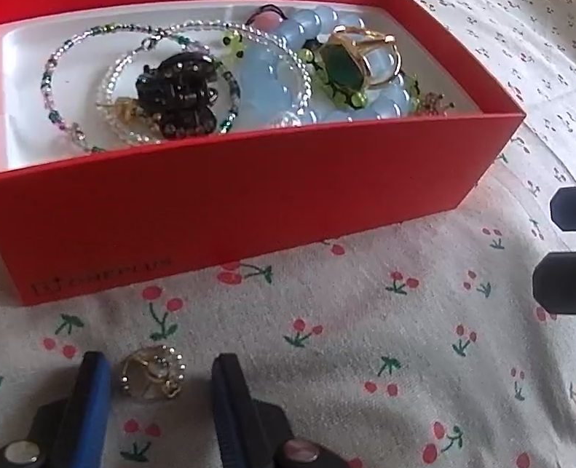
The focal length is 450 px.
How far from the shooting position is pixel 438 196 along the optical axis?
17.0 centimetres

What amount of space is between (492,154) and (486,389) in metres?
0.085

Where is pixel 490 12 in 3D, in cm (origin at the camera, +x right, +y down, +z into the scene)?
(22.5, -22.2, 38.9)

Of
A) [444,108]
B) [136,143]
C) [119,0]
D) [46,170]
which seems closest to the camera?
[46,170]

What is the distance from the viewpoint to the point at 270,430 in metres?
0.086

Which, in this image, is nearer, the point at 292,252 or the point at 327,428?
the point at 327,428

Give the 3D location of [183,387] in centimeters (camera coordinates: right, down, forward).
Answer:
(-2.6, 4.0, 11.1)

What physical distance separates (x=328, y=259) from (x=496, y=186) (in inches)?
4.36

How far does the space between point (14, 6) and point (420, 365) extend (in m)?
0.178

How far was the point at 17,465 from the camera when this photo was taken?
0.059 m

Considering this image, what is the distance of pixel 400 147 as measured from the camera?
0.127 meters

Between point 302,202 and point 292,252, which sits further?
point 292,252

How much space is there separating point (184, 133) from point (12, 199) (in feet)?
0.168

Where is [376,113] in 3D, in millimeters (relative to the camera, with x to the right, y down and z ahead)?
(30, -38, 139)

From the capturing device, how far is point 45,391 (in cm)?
9.6

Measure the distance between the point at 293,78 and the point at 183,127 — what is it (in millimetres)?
40

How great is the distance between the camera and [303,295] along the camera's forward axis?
13.9 cm

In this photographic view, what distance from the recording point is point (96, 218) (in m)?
0.095

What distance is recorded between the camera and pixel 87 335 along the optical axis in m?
0.111

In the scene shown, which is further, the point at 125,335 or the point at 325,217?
the point at 325,217

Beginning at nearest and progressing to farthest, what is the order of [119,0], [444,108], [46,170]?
1. [46,170]
2. [119,0]
3. [444,108]

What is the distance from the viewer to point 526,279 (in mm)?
170

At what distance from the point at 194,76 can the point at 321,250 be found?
0.071 m
